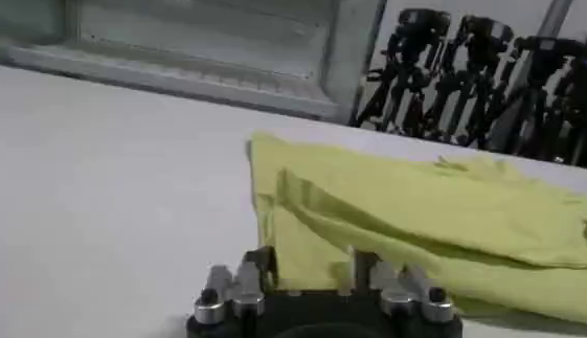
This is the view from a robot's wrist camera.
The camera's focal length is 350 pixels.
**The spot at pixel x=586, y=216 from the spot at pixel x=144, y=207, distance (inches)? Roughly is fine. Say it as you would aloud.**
Twenty inches.

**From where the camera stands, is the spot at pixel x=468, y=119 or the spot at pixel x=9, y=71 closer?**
The spot at pixel x=9, y=71.

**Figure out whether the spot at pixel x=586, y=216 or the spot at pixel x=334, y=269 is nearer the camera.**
The spot at pixel x=334, y=269.

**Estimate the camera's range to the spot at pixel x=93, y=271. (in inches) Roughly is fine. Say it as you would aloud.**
Seven inches.

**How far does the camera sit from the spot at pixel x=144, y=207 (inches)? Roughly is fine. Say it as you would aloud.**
Ten inches.

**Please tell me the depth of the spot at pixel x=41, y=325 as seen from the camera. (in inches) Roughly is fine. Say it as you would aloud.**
Six inches.

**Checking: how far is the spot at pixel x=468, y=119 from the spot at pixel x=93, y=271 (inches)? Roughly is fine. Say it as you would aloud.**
Fifty-nine inches.

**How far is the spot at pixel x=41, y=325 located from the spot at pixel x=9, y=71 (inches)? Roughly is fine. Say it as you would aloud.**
Nineteen inches.

